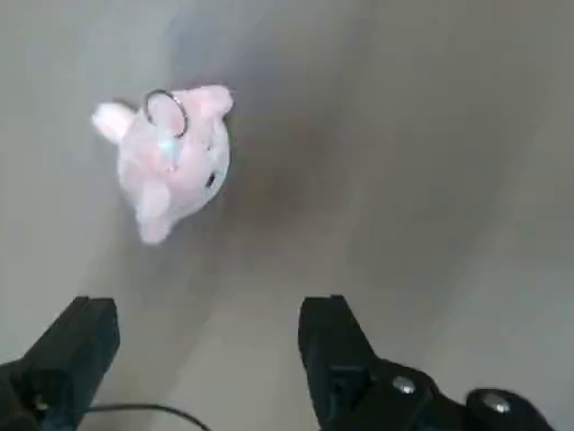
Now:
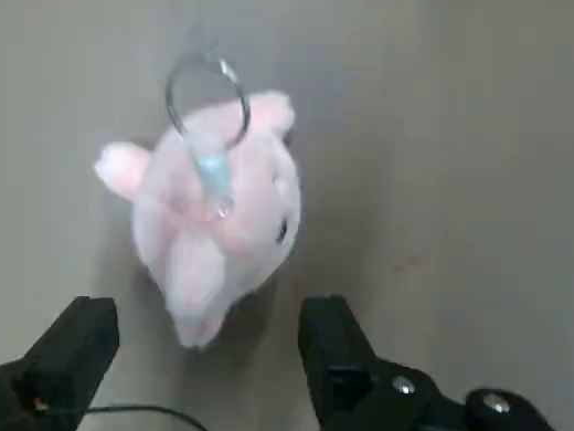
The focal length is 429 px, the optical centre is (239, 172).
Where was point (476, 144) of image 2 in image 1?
[365, 135]
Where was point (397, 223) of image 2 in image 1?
[301, 183]
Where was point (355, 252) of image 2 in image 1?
[269, 199]
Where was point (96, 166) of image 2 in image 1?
[93, 118]
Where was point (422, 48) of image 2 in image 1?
[338, 60]
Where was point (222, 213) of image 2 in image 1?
[172, 169]
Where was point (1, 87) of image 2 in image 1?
[25, 50]
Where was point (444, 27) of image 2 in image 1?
[357, 47]
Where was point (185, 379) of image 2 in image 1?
[143, 269]
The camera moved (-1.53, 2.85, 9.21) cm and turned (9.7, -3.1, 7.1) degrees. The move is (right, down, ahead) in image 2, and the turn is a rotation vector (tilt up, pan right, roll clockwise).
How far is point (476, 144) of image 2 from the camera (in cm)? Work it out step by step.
Match in image 1: (365, 135)
Lens distortion: small
Corrected for the turn = (365, 135) rotated by (-9.7, 3.1, -7.1) degrees = (389, 191)
Disparity in x = 389 − 476 = -87 px
Pixels from centre = 389 − 239 = 150 px
Depth = (focal length × move right − pixels from centre × move ahead) / disparity = (429 × (-1.53) − 150 × 9.21) / (-87) = (-656.37 − 1381.5) / (-87) = -2037.87 / (-87) = 23.4 cm
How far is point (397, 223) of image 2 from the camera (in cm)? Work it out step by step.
Match in image 1: (301, 183)
Lens distortion: small
Corrected for the turn = (301, 183) rotated by (-9.7, 3.1, -7.1) degrees = (332, 247)
Disparity in x = 332 − 397 = -65 px
Pixels from centre = 332 − 239 = 93 px
Depth = (focal length × move right − pixels from centre × move ahead) / disparity = (429 × (-1.53) − 93 × 9.21) / (-65) = (-656.37 − 856.53) / (-65) = -1512.9 / (-65) = 23.3 cm
